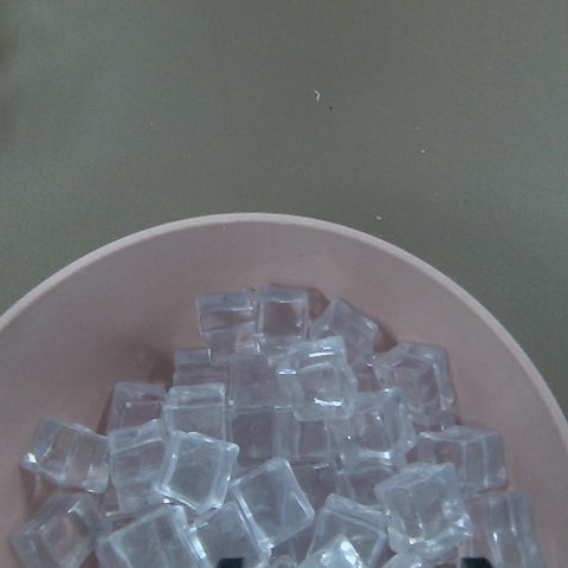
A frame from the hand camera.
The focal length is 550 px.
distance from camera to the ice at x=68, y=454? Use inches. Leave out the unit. 7.9
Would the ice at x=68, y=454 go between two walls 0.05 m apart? Yes
